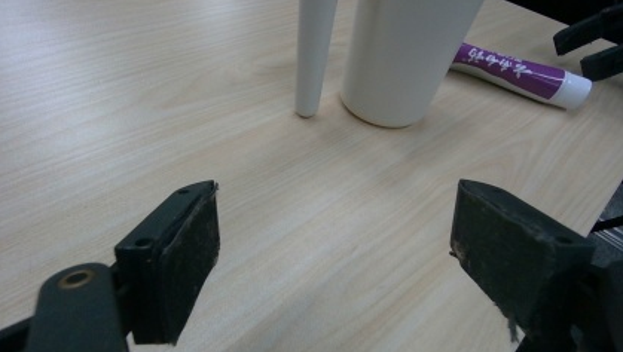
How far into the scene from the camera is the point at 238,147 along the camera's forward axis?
0.208m

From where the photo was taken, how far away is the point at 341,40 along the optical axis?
1.073ft

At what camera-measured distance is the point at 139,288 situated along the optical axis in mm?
64

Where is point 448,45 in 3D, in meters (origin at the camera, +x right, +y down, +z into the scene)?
(0.083, -0.079, 0.194)

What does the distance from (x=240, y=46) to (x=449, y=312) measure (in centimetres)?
26.7

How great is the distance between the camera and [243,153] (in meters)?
0.205

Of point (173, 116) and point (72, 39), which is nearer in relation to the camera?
point (173, 116)

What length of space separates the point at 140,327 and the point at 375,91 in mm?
195

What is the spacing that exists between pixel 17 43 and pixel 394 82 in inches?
11.59

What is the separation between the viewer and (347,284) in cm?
15.6

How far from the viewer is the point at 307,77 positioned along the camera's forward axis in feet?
0.687

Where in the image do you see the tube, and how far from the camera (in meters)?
(521, 73), 0.277 meters

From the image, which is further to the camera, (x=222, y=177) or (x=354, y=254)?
(x=222, y=177)

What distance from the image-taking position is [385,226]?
0.181 meters

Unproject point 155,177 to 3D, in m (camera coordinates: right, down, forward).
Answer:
(-0.089, 0.001, 0.184)

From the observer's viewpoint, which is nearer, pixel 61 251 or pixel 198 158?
pixel 61 251

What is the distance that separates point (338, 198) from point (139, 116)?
0.144 meters

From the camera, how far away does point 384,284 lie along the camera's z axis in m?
0.158
